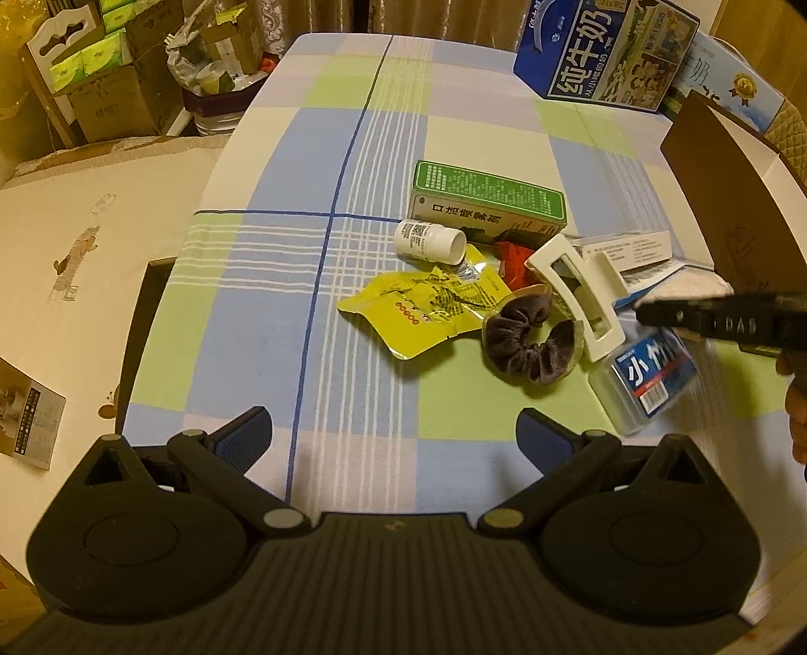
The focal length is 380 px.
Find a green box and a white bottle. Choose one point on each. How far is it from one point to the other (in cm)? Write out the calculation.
Green box: at (492, 208), depth ≈ 24.8 cm
White bottle: at (421, 240), depth ≈ 25.7 cm
Gap across the image ≈ 5.4 cm
Depth gap = 25.7 - 24.8 = 0.9 cm
Total distance = √(gap across the image² + depth gap²) = √(5.4² + 0.9²) = 5.5 cm
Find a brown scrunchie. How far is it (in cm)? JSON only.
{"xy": [544, 362], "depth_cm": 20.9}
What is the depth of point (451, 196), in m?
0.247
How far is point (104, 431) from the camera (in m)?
0.433
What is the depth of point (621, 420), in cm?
21.9
